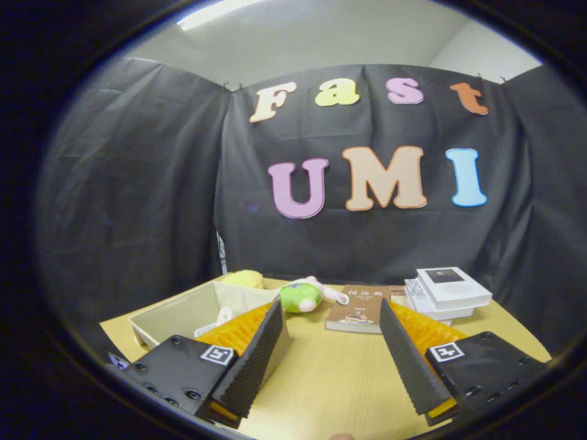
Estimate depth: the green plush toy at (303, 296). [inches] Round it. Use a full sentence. Measured from the camera, the green plush toy at (303, 296) is 20 in away.
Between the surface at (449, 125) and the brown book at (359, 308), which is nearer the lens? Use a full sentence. Between the brown book at (359, 308) and the surface at (449, 125), the one more in the foreground is the brown book at (359, 308).
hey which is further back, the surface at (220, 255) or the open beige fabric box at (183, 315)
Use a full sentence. Checking the surface at (220, 255) against the open beige fabric box at (183, 315), the farther from the camera turns out to be the surface at (220, 255).
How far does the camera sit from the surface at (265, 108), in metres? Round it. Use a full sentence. The distance between the lens and the surface at (265, 108) is 1.05 m.
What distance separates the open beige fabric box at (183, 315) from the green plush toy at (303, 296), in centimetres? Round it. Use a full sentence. Between the open beige fabric box at (183, 315) and the green plush toy at (303, 296), the distance is 33 cm.
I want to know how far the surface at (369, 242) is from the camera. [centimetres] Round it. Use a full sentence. The distance from the camera to the surface at (369, 242) is 84 cm.
